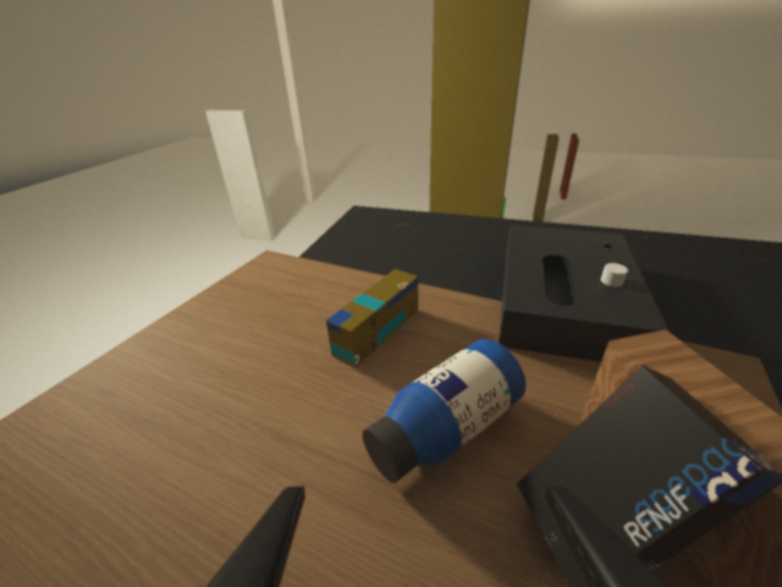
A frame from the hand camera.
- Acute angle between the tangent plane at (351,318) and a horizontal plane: 0°
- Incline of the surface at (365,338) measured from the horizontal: 90°
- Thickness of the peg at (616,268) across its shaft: 0.6 in
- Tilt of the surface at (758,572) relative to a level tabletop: 90°
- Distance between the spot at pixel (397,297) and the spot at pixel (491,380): 4.3 in
